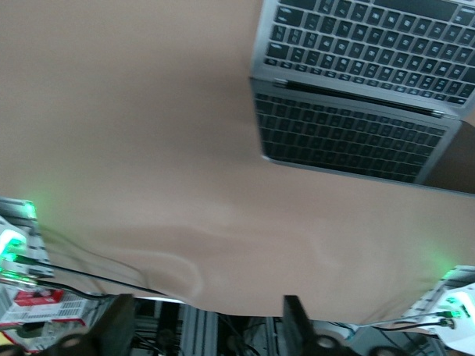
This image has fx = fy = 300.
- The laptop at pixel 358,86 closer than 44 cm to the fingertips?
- Yes.
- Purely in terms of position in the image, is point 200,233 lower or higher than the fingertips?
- Higher.
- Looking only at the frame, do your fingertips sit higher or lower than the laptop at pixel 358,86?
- Lower.
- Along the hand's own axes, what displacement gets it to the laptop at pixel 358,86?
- Right by 17.6 cm / up by 17.5 cm / forward by 23.4 cm.
